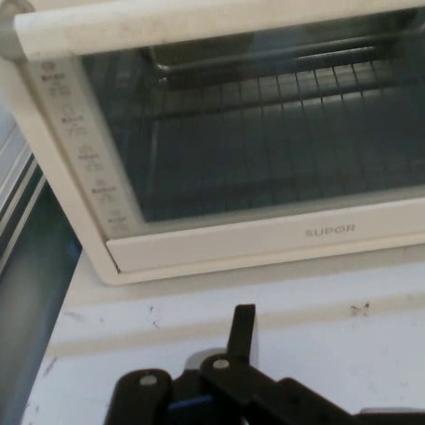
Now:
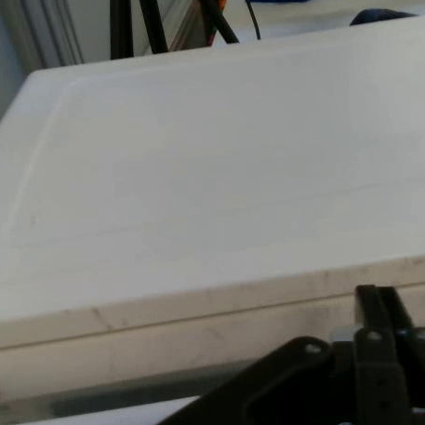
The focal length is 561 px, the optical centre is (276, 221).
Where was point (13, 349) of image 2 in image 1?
out of view
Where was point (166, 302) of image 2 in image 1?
out of view
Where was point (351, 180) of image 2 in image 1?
out of view
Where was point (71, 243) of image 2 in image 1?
out of view
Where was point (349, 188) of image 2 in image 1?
out of view
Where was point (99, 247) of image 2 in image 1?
out of view
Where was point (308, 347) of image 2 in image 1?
on the gripper
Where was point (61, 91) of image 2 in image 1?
out of view
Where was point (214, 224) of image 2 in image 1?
out of view
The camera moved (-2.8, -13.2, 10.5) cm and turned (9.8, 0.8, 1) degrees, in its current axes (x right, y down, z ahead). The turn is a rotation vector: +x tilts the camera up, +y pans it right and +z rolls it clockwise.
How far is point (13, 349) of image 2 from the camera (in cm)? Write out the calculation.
Match in image 1: out of view, so can't triangulate
Depth by eye: about 23.9 cm
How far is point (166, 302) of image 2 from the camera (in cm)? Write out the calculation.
Match in image 1: out of view, so can't triangulate
Depth by eye: about 23.3 cm
